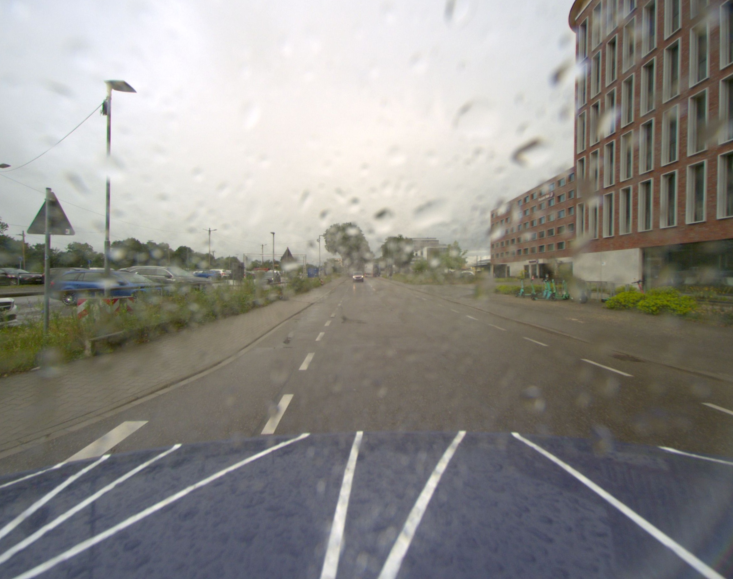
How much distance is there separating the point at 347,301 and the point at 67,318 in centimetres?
1249

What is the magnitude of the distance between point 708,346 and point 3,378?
1413 centimetres

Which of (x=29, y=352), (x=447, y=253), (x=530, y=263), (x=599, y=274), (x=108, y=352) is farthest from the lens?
(x=530, y=263)

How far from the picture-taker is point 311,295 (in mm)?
23031

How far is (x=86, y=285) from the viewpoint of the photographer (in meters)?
11.5

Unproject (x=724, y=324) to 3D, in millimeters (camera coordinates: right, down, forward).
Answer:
(10583, 1032, 9275)

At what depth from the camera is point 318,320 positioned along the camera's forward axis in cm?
1090

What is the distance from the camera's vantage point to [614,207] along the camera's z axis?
20079 mm

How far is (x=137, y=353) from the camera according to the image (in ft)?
19.8

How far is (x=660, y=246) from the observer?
56.0 feet

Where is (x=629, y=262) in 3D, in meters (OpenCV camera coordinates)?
(16.23, -1.67, 19.12)

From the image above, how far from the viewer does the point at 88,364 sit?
5.16 metres

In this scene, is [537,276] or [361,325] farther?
[537,276]

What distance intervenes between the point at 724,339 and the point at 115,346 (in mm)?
14756

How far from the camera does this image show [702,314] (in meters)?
10.8

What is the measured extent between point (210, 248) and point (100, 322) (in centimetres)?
4680

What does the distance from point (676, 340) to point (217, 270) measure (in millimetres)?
47688

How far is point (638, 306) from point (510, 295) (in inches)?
368

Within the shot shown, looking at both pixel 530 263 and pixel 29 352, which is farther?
pixel 530 263

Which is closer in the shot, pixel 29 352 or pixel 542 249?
pixel 29 352

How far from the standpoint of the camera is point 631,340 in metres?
8.46

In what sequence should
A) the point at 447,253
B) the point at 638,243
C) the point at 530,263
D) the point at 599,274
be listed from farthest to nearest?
1. the point at 530,263
2. the point at 447,253
3. the point at 599,274
4. the point at 638,243

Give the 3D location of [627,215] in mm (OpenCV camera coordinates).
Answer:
(16482, -4709, 19438)
